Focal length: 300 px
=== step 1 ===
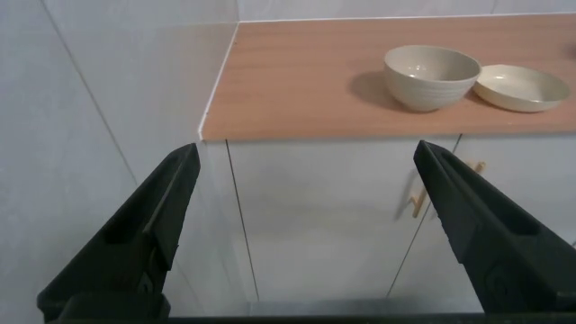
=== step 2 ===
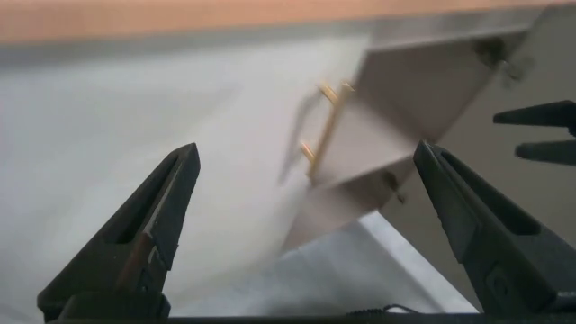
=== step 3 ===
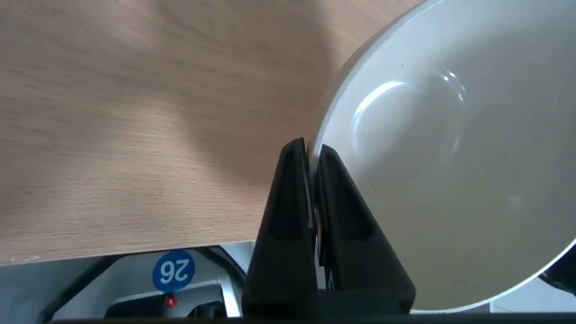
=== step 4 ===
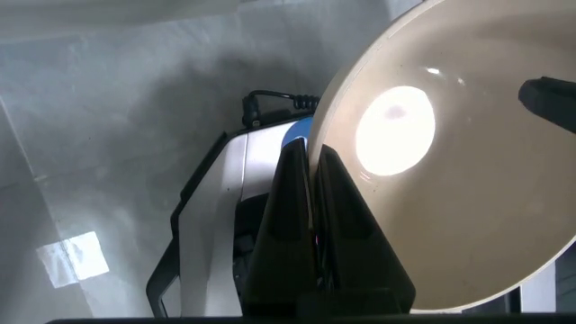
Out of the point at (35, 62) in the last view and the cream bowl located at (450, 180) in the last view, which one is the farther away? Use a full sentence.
Of the point at (35, 62) in the last view and the cream bowl located at (450, 180) in the last view, the more remote from the camera is the point at (35, 62) in the last view.
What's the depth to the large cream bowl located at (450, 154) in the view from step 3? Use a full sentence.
Measured from the camera, the large cream bowl located at (450, 154) in the view from step 3 is 19.6cm away.
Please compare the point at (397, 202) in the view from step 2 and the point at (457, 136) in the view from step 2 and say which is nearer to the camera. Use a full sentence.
Depth-wise, of the point at (397, 202) in the view from step 2 and the point at (457, 136) in the view from step 2, the nearer is the point at (457, 136) in the view from step 2.
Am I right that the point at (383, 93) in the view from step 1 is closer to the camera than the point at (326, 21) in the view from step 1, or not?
yes
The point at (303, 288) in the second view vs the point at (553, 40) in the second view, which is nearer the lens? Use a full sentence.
The point at (303, 288) in the second view and the point at (553, 40) in the second view differ in depth, and the closer of them is the point at (553, 40) in the second view.
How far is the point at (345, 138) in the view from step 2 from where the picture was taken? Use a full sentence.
The point at (345, 138) in the view from step 2 appears at a camera distance of 65.1cm.
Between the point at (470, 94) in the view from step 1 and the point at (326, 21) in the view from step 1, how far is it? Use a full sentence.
The 3D distance between the point at (326, 21) in the view from step 1 and the point at (470, 94) in the view from step 1 comes to 44.5cm.
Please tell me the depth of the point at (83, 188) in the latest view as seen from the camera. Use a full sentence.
In camera coordinates, the point at (83, 188) in the latest view has a depth of 58.6cm.
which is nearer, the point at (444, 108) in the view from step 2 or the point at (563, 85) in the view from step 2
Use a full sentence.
Between the point at (444, 108) in the view from step 2 and the point at (563, 85) in the view from step 2, the one that comes first in depth is the point at (563, 85) in the view from step 2.
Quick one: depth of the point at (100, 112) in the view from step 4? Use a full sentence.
Relative to the camera, the point at (100, 112) in the view from step 4 sits at a depth of 56.5cm.
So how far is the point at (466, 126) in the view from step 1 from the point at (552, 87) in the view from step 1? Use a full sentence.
A straight line from the point at (466, 126) in the view from step 1 to the point at (552, 87) in the view from step 1 would be 22.2cm long.
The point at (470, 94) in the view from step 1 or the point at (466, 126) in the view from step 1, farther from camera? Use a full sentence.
Of the point at (470, 94) in the view from step 1 and the point at (466, 126) in the view from step 1, the camera is farther from the point at (470, 94) in the view from step 1.
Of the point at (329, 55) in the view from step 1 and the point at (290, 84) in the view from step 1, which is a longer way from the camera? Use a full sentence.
Of the point at (329, 55) in the view from step 1 and the point at (290, 84) in the view from step 1, the one with the larger depth is the point at (329, 55) in the view from step 1.
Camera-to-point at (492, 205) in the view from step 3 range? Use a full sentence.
The distance from the camera to the point at (492, 205) in the view from step 3 is 19.0cm.
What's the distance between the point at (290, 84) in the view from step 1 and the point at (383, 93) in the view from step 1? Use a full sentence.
The segment joining the point at (290, 84) in the view from step 1 and the point at (383, 93) in the view from step 1 has a length of 17.1cm.
